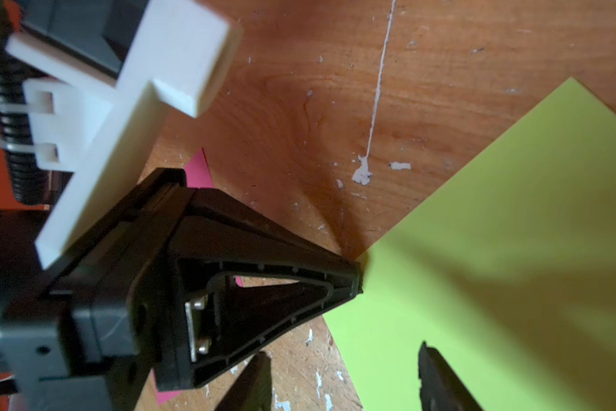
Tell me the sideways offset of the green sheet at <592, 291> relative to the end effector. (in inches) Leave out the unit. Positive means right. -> 3.2
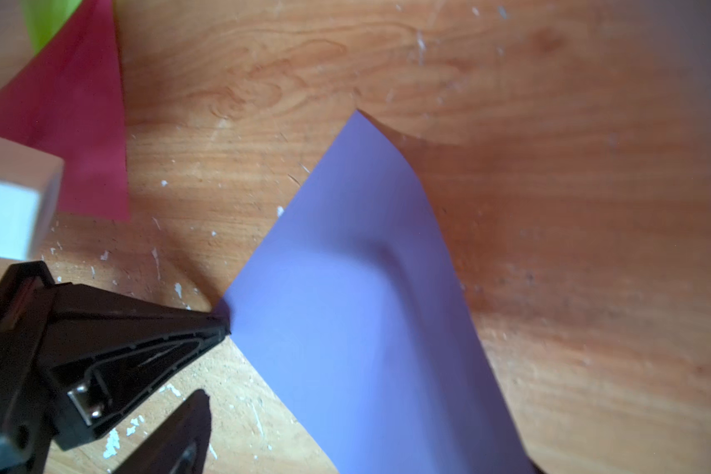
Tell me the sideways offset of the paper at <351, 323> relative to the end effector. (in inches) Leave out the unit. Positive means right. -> 0.5
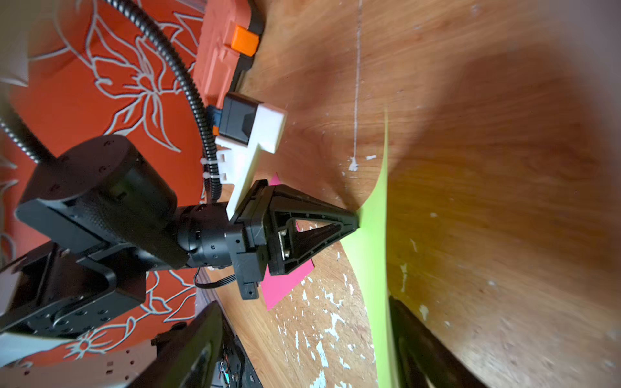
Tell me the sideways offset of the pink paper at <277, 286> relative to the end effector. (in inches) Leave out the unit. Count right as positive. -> -1.7
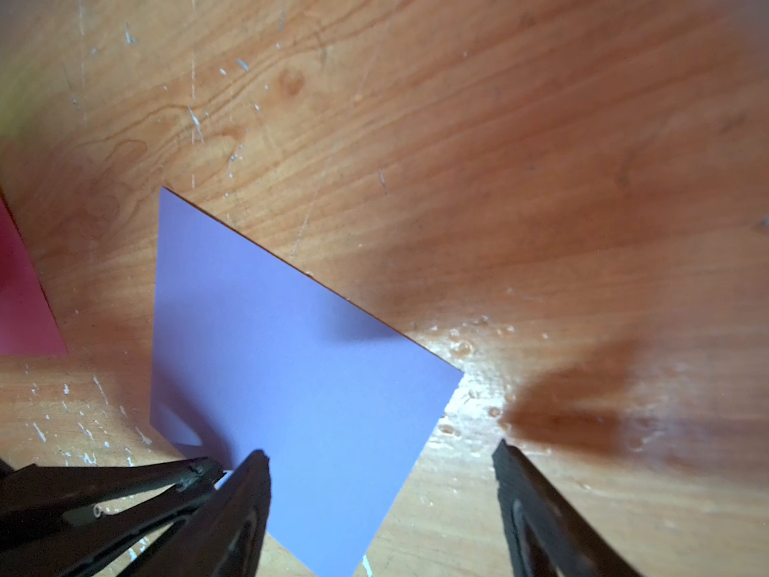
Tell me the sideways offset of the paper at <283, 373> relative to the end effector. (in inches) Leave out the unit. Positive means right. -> -1.8
